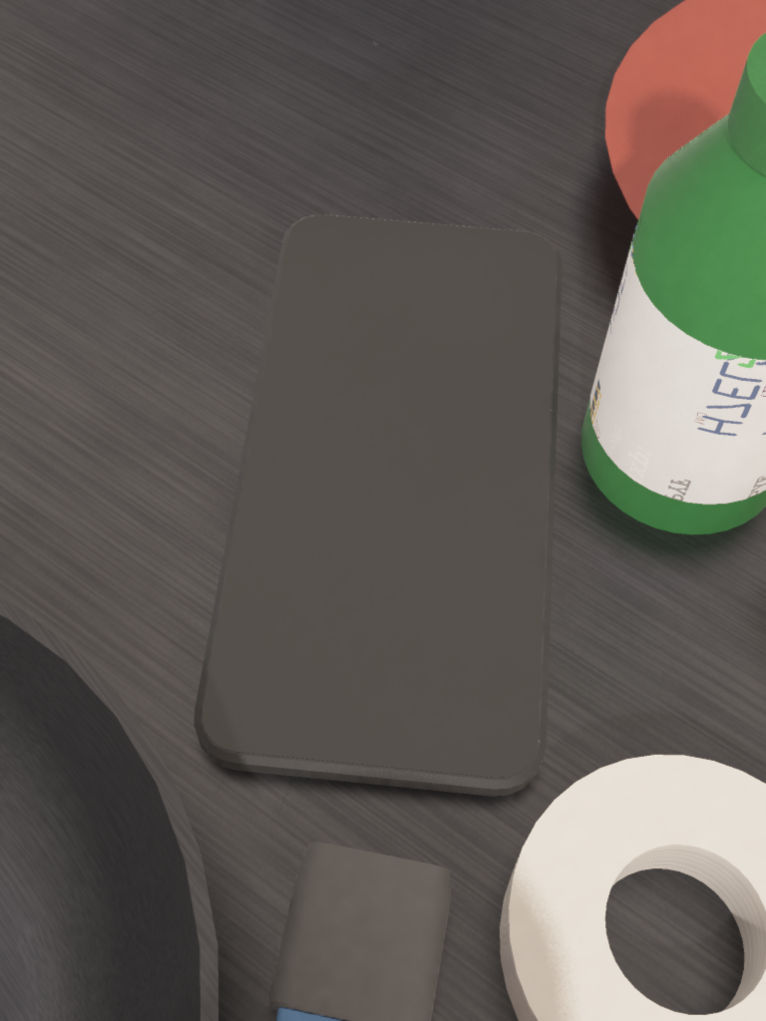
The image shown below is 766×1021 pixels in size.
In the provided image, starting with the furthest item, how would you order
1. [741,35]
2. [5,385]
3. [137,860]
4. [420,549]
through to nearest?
1. [741,35]
2. [5,385]
3. [420,549]
4. [137,860]

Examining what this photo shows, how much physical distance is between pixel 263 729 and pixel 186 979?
66mm

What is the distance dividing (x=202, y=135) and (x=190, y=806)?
207mm

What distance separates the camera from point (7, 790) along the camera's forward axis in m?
0.252

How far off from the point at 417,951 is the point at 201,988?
0.178 feet

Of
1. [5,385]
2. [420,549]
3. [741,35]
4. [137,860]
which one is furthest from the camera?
[741,35]

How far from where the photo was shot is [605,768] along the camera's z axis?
0.254 m

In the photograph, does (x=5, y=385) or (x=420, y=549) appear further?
(x=5, y=385)

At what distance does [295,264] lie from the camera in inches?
13.20

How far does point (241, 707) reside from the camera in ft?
0.888

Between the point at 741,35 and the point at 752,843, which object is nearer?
the point at 752,843

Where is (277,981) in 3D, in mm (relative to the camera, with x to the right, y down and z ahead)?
(-21, 93, 241)

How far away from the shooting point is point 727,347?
24.2 centimetres

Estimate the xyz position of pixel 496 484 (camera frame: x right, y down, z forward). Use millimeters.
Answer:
(28, -6, 301)

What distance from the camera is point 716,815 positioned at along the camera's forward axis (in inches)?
9.80

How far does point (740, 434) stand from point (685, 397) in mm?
16

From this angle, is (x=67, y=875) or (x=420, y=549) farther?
(x=420, y=549)

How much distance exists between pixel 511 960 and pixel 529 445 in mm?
125

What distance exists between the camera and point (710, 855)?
247mm

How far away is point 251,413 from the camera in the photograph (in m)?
0.312

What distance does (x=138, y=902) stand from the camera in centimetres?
23.0

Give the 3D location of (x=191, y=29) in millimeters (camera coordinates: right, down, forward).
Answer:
(-62, -155, 396)

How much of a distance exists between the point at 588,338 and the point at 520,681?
10.7 centimetres
